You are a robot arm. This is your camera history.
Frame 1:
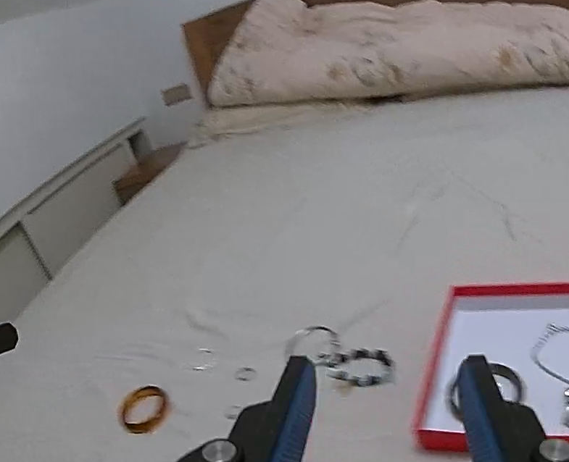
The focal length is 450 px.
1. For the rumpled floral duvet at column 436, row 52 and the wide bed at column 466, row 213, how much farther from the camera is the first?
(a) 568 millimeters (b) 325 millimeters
(a) 568 millimeters
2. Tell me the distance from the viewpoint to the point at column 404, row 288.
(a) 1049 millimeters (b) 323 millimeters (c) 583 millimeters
(c) 583 millimeters
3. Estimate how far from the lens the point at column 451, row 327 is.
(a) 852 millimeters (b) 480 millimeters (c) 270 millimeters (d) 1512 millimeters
(b) 480 millimeters
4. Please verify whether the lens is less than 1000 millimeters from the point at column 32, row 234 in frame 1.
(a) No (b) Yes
(a) No
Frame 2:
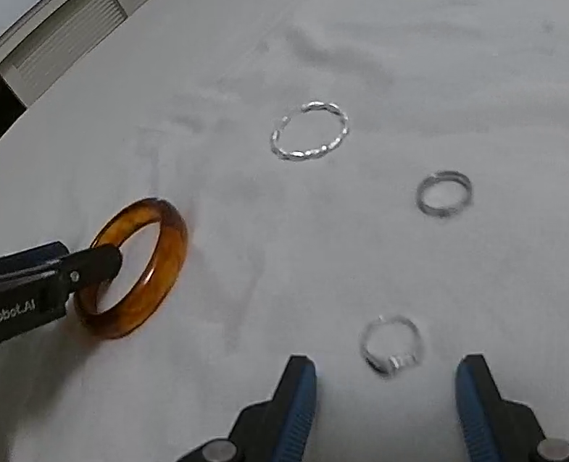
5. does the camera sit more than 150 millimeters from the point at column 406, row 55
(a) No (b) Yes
(b) Yes
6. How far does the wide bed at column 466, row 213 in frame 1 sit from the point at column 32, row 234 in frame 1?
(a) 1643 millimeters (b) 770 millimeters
(a) 1643 millimeters
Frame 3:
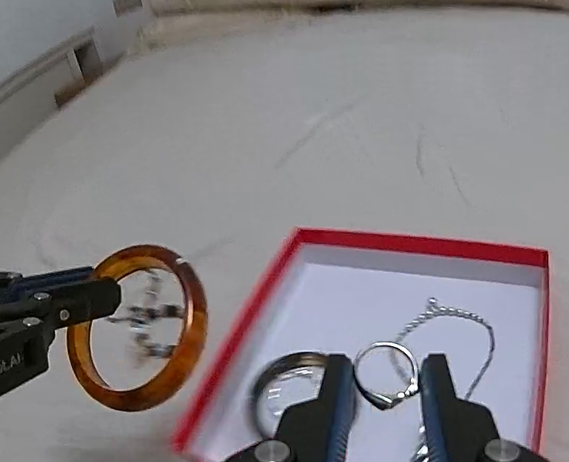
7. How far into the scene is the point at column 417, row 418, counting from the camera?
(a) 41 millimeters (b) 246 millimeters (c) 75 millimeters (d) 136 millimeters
(b) 246 millimeters
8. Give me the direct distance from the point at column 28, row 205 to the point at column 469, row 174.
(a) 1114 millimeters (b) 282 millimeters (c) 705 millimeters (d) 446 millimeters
(c) 705 millimeters
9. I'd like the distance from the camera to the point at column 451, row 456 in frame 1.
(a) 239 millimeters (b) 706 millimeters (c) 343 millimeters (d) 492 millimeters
(c) 343 millimeters
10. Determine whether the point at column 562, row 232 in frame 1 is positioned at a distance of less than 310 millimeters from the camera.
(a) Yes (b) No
(b) No
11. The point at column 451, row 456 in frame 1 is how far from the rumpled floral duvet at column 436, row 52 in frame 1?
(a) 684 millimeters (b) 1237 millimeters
(b) 1237 millimeters
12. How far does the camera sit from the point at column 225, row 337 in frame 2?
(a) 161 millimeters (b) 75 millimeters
(a) 161 millimeters
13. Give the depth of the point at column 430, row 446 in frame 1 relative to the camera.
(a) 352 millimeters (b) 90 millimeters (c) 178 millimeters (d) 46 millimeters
(a) 352 millimeters
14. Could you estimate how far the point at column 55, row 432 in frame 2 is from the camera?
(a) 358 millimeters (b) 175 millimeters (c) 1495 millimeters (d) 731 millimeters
(b) 175 millimeters
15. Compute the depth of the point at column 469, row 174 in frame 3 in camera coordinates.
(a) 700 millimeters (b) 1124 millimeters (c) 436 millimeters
(c) 436 millimeters
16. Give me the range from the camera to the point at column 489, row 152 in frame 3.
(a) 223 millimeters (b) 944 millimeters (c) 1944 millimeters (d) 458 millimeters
(d) 458 millimeters
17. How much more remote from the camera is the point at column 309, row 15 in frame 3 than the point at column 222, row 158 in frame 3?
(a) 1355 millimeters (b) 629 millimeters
(b) 629 millimeters
